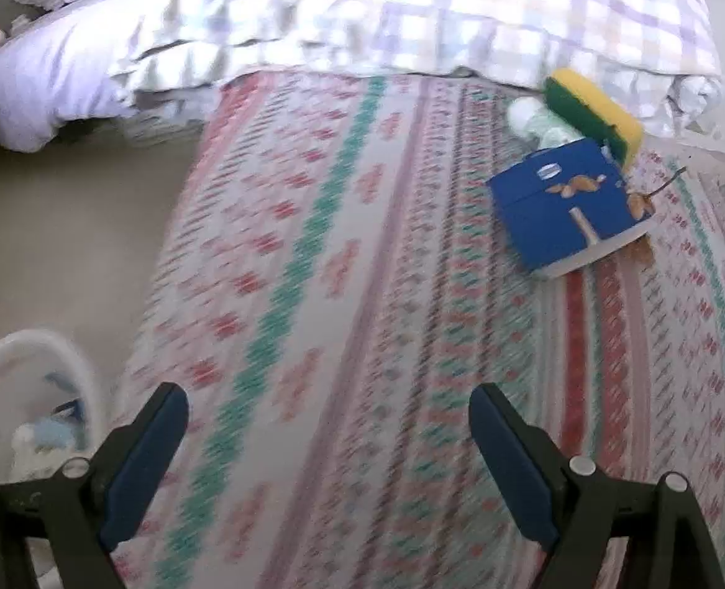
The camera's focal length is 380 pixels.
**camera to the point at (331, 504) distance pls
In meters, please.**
roughly 0.146 meters

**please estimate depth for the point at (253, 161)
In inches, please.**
roughly 10.2 inches

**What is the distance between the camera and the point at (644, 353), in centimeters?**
roughly 18.1 centimeters

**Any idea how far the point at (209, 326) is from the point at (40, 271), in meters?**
roughly 0.721 meters

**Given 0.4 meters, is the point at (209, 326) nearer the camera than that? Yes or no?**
yes

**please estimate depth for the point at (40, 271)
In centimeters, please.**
roughly 59.5 centimeters

